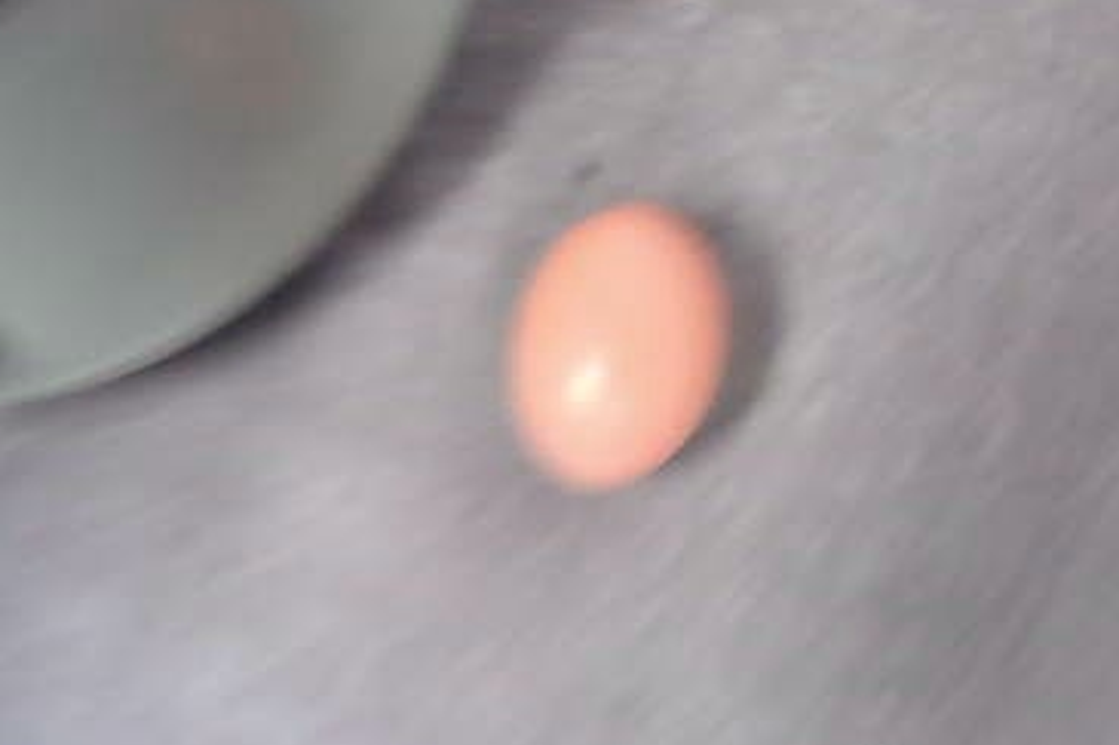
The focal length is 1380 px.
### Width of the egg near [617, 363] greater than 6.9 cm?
no

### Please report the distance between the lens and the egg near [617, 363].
27.5 cm

